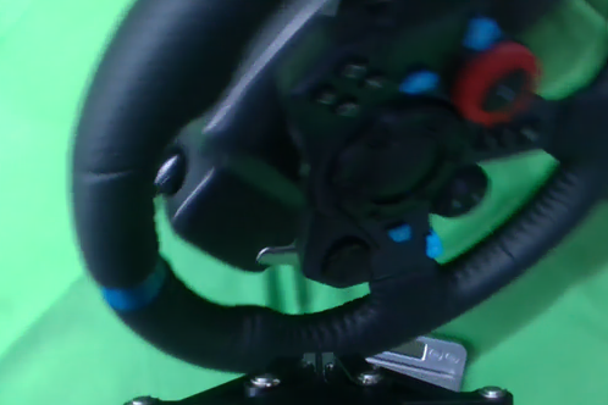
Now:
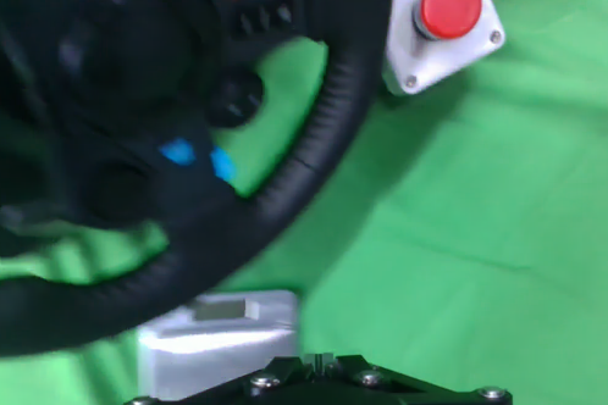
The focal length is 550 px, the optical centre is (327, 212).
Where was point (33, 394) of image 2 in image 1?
out of view
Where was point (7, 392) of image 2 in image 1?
out of view
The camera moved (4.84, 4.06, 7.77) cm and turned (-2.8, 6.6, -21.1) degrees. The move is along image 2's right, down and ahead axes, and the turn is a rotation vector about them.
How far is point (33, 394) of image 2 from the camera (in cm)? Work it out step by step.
In image 1: out of view, so can't triangulate
Depth: about 38.5 cm
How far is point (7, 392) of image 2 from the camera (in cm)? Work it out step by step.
In image 1: out of view, so can't triangulate
Depth: about 38.3 cm
